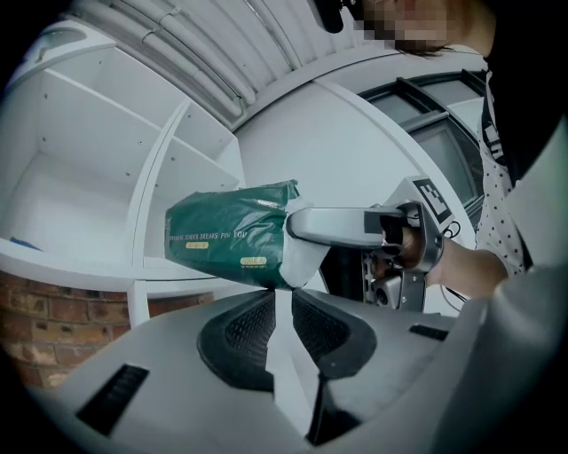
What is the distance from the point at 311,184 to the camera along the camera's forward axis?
691 millimetres

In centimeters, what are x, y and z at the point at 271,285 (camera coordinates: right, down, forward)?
(-1.0, 4.2, 9.2)

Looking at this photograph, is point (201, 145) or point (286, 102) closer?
point (201, 145)

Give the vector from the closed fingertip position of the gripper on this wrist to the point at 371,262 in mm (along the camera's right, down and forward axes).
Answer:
(94, -11, 29)

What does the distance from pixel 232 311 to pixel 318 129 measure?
1000 mm

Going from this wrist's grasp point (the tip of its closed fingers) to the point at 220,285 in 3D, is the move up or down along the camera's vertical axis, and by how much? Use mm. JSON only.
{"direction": "down", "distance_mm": 59}

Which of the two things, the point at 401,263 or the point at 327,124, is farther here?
the point at 327,124

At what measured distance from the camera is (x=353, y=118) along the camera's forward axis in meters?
0.649

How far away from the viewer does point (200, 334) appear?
46mm

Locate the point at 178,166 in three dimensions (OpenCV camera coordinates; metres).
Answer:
(-0.297, -0.171, 0.300)

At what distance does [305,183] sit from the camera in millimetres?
708

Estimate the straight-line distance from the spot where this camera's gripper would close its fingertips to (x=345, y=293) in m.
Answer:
0.078

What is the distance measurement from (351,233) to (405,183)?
9.1 centimetres

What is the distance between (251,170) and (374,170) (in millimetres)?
789

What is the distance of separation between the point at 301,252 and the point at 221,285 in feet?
0.694

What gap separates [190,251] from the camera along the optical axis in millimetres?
111

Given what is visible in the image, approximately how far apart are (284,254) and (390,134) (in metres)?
0.885

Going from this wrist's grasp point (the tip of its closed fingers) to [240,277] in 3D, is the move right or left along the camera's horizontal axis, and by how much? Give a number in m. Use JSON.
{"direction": "left", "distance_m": 0.041}

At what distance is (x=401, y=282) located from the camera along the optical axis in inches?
3.69

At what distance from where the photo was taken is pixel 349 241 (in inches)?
3.64

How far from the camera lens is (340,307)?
7.3 centimetres

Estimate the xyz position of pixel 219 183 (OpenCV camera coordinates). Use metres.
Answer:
(-0.223, -0.148, 0.422)

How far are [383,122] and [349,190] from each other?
1.612 feet

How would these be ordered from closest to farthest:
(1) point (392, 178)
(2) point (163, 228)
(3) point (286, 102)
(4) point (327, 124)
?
(2) point (163, 228) → (1) point (392, 178) → (4) point (327, 124) → (3) point (286, 102)

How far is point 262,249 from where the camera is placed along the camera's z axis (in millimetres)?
93

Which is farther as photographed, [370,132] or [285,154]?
[285,154]

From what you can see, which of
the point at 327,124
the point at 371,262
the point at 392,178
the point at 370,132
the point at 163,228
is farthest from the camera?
the point at 327,124
